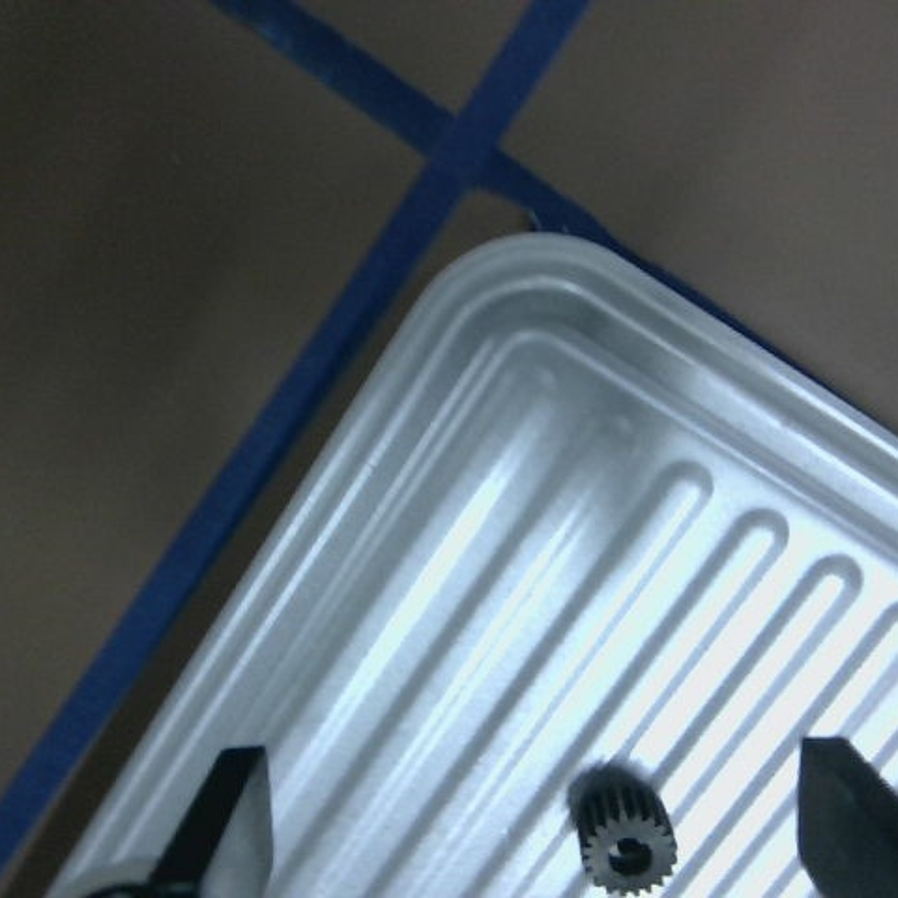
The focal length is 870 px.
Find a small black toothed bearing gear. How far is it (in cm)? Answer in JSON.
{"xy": [623, 831], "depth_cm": 19.0}
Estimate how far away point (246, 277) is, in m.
0.18
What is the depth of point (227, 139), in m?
0.17
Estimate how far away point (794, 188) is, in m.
0.18
